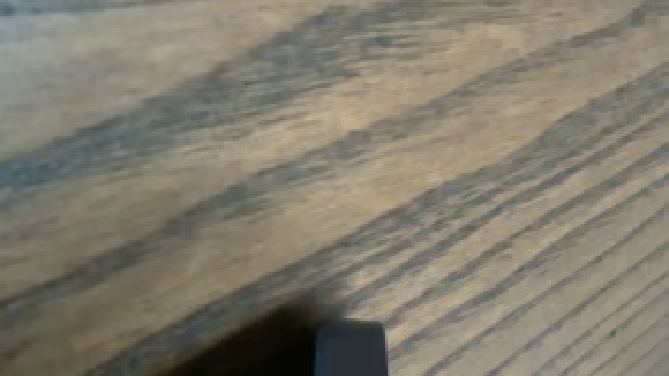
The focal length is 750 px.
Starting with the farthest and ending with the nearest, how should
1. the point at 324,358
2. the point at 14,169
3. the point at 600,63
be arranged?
the point at 600,63 > the point at 324,358 > the point at 14,169

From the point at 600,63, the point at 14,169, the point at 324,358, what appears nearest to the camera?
the point at 14,169

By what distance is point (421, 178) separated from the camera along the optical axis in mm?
92

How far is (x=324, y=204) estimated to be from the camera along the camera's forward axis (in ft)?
0.270

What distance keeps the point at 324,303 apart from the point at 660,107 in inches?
3.06

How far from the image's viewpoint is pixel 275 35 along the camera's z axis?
7.0cm

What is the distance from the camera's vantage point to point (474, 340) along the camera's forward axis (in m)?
0.117

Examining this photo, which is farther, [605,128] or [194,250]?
[605,128]

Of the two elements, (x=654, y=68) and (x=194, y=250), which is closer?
(x=194, y=250)

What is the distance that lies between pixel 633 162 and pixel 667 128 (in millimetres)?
11

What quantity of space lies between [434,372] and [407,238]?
0.028 m

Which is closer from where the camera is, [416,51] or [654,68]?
[416,51]

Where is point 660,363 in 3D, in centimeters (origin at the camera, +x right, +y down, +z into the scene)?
(8.6, 4.6, 19.3)

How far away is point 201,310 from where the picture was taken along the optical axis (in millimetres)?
75

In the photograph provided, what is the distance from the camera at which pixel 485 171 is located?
0.102 meters

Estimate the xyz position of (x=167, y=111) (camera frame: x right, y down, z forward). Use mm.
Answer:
(-14, -6, 65)

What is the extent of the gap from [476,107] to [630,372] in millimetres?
113

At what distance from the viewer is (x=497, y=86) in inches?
3.80

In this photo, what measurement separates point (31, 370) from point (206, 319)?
18 millimetres

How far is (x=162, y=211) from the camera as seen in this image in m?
0.068

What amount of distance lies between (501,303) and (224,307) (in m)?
0.057

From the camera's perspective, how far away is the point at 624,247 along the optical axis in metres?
0.145

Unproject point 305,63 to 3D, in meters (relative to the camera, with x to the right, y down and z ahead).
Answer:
(-0.003, -0.012, 0.074)
